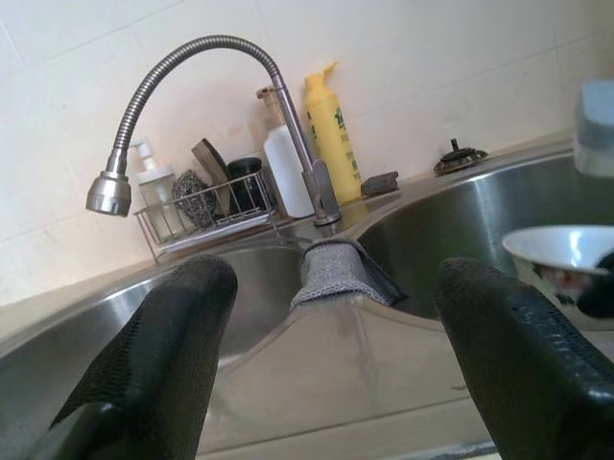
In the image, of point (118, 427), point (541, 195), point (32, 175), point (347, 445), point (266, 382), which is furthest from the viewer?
point (32, 175)

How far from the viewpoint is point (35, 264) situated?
707 millimetres

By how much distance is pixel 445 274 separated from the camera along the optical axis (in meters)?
0.098

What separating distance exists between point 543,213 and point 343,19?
38.4cm

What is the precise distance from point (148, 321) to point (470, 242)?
0.507 metres

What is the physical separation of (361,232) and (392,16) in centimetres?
33.4

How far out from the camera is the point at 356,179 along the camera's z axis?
583 millimetres

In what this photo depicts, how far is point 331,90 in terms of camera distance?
22.82 inches

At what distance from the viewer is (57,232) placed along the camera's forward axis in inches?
27.05

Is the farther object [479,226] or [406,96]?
[406,96]

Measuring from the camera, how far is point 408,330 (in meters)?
0.214

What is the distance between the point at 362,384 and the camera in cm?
17.8

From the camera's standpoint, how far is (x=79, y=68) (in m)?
0.614

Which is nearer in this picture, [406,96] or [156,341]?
[156,341]

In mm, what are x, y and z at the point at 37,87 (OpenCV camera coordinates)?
(-438, -228, 627)

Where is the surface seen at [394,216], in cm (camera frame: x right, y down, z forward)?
(10.9, -1.6, 48.9)

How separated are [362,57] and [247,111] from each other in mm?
193

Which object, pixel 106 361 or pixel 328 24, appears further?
pixel 328 24

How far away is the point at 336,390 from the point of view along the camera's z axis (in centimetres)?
18.1

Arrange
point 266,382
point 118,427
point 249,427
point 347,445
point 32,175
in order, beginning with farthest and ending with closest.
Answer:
point 32,175 → point 266,382 → point 249,427 → point 347,445 → point 118,427

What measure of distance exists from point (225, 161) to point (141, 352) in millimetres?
591

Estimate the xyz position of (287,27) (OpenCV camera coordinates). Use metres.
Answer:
(-0.030, -0.296, 0.569)

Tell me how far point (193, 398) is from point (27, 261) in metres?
0.800
